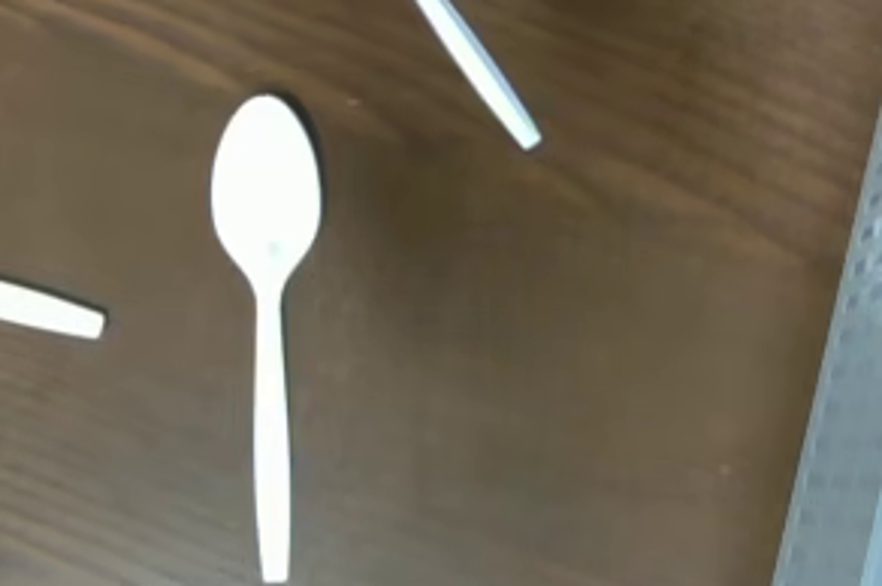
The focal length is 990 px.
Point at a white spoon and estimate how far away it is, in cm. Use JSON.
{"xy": [267, 191], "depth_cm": 35.0}
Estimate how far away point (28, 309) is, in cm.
33.9
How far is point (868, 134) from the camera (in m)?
0.388
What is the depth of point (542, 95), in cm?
37.4
